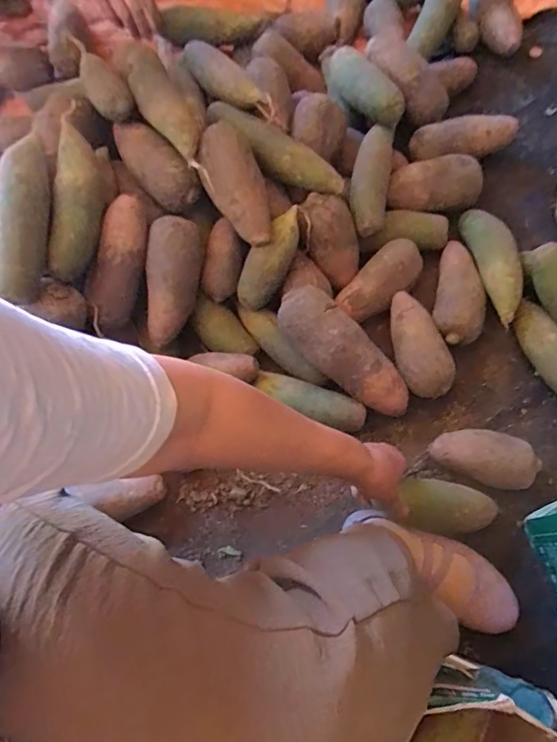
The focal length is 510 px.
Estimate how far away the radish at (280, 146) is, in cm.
70.6
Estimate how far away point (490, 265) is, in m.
0.726
